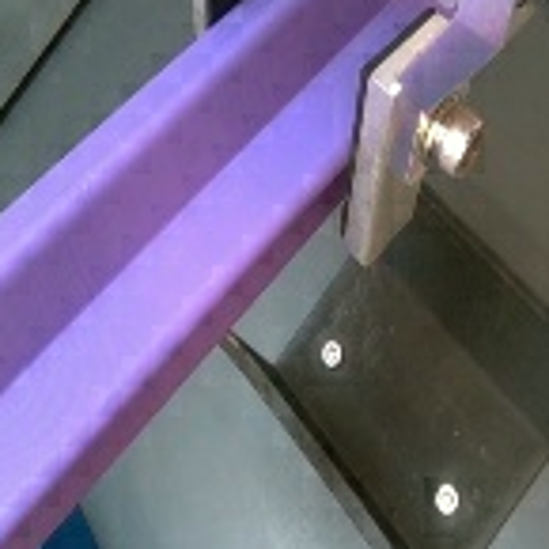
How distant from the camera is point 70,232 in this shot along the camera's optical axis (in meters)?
0.117

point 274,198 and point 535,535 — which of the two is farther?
point 535,535

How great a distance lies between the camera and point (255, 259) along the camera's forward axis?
129mm

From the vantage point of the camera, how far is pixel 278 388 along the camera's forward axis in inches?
10.41

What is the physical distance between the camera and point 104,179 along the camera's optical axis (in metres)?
0.119

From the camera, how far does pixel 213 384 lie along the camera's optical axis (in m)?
0.333

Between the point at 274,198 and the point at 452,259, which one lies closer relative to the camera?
the point at 274,198

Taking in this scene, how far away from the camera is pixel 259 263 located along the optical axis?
0.132 metres

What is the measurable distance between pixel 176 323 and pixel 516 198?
238mm

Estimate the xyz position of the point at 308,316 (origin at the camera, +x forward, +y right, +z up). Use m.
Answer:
(0.319, 0.018, -0.017)

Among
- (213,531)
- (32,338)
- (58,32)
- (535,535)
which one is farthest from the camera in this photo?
(58,32)

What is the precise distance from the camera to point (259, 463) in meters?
0.315

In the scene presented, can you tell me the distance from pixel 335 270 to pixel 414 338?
0.174ft

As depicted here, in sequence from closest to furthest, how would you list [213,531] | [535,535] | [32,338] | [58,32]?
[32,338] → [535,535] → [213,531] → [58,32]

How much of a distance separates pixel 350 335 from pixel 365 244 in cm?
17.3

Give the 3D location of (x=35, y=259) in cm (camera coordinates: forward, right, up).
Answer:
(11.3, -4.6, 0.2)

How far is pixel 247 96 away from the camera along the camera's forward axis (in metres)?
0.138

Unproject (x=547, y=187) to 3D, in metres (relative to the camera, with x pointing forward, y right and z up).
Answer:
(0.303, 0.139, 0.033)

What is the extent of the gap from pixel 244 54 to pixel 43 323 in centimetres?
6.2

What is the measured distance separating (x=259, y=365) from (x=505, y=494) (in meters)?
0.121

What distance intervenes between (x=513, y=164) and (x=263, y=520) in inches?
7.50

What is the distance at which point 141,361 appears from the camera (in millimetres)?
118
